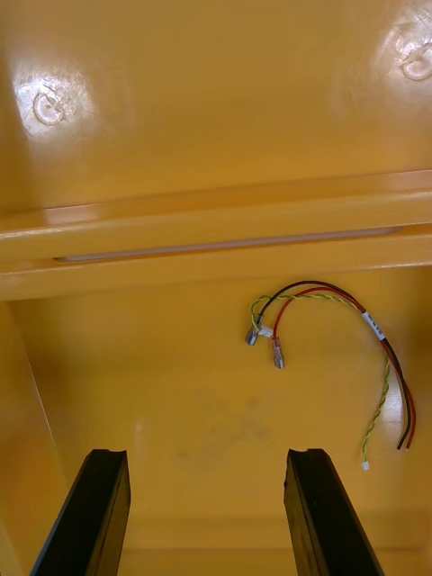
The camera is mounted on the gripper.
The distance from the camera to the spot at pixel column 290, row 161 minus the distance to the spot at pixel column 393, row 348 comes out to -1.4 inches.
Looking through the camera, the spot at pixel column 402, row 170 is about 8.1 inches away.
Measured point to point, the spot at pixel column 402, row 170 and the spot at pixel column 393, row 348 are 4.6 inches apart.
